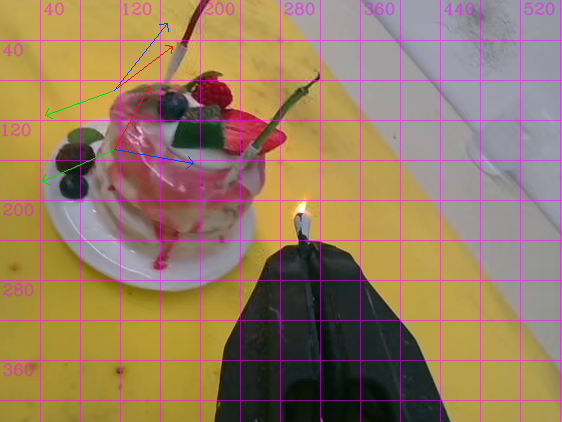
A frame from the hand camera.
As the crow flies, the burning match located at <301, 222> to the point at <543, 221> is 25 inches.
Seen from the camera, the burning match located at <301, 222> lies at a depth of 5 inches.
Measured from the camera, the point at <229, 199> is 7 inches away.
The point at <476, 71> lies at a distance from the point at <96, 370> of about 27 inches.
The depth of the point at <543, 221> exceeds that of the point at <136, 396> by 17 inches.
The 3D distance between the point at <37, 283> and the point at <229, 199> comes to 4 inches.
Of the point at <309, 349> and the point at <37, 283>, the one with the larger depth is the point at <37, 283>.
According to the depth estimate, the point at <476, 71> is 25 inches from the camera.
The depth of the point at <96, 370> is 7 inches.
